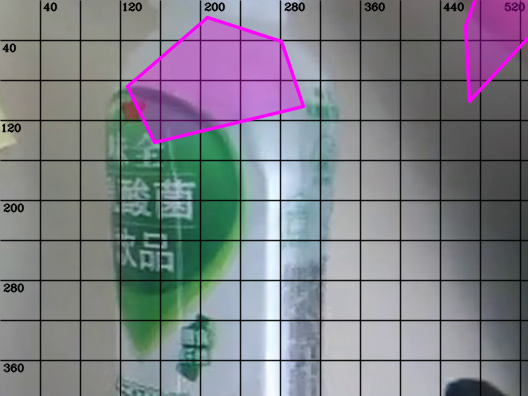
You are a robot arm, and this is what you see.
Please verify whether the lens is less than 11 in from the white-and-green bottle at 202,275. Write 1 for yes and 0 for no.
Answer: 1
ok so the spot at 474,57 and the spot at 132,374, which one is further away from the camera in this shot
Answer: spot at 474,57
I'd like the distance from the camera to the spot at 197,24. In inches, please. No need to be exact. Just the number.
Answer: 8
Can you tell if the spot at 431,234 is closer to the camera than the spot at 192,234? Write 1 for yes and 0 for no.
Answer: 0
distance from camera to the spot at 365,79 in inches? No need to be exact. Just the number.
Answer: 11
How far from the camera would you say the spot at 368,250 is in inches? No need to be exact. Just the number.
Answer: 11
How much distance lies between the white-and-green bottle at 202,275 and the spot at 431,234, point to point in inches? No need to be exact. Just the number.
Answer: 4
